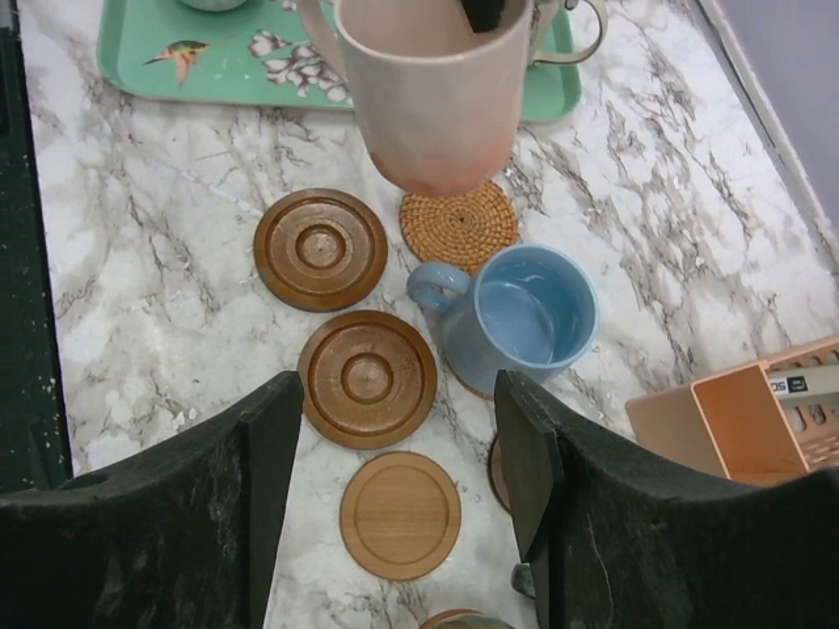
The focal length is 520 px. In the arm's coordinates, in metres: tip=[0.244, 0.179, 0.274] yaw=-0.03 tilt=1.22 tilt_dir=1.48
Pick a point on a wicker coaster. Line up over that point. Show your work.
Wicker coaster: pixel (459, 229)
Spot straight below the gripper: (350, 451)
Offset right in the picture ≈ 0.089 m
Offset up in the picture ≈ 0.191 m
Picture right, in the arm's axes = (cos(yaw), sin(yaw)) = (cos(-0.03), sin(-0.03)) = (1.000, -0.030)
Picture up, in the arm's axes = (-sin(yaw), cos(yaw)) = (0.030, 1.000)
Move = offset right × picture right + offset up × picture up = 0.089 × (1.000, -0.030) + 0.191 × (0.030, 1.000) = (0.095, 0.188) m
New position = tip + move = (0.244, 0.179) + (0.095, 0.188) = (0.339, 0.367) m
Distance to move = √(0.095² + 0.188²) = 0.211 m
Lined up before the move (within 0.02 m)? 0.211 ≥ 0.02, so no
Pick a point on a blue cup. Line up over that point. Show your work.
Blue cup: pixel (526, 317)
Spot straight below the gripper: (350, 451)
Offset right in the picture ≈ 0.143 m
Offset up in the picture ≈ 0.108 m
Picture right, in the arm's axes = (cos(yaw), sin(yaw)) = (cos(-0.03), sin(-0.03)) = (1.000, -0.030)
Picture up, in the arm's axes = (-sin(yaw), cos(yaw)) = (0.030, 1.000)
Move = offset right × picture right + offset up × picture up = 0.143 × (1.000, -0.030) + 0.108 × (0.030, 1.000) = (0.146, 0.104) m
New position = tip + move = (0.244, 0.179) + (0.146, 0.104) = (0.390, 0.283) m
Distance to move = √(0.146² + 0.104²) = 0.179 m
Lined up before the move (within 0.02 m)? 0.179 ≥ 0.02, so no
